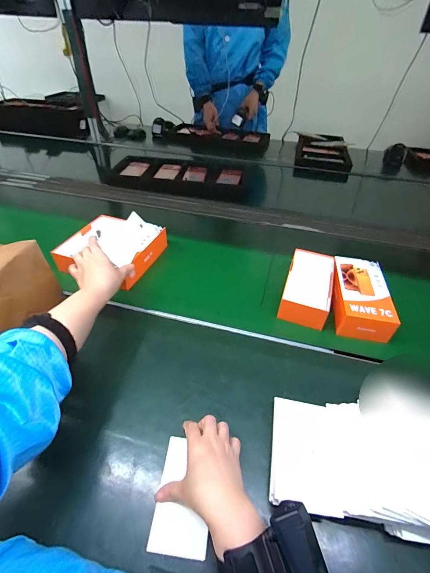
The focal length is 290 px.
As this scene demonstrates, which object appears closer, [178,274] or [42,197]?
[178,274]

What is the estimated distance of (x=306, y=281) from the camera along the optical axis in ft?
1.89

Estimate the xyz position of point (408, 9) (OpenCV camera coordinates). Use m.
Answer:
(0.715, -1.022, 1.067)

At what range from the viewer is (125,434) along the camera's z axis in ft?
1.35

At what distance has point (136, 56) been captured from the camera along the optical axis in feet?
3.94

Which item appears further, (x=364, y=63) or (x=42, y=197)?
(x=364, y=63)

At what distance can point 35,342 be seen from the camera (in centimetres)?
32.7

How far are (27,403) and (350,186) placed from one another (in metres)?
1.30

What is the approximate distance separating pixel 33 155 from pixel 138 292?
59.98 inches

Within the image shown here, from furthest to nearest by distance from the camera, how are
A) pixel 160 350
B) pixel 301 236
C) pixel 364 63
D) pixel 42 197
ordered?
pixel 364 63 > pixel 42 197 > pixel 301 236 > pixel 160 350

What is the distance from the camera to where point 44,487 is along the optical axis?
371 mm

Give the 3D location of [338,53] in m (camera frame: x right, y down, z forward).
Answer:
(0.535, -1.005, 1.248)

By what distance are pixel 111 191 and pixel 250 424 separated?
84.6 cm

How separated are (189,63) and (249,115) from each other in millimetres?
368

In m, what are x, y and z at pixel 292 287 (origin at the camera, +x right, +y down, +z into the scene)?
(0.151, 0.002, 0.560)

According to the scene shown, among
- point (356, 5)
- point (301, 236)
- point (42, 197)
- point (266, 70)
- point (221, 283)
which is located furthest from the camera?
point (266, 70)

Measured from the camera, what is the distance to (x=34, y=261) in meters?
0.47

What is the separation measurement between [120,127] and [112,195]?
775mm

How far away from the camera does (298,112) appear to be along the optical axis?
1480 millimetres

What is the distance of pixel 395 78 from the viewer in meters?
1.24

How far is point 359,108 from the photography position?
1.37 m

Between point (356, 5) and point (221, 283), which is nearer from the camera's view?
point (221, 283)

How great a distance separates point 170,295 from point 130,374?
8.30 inches
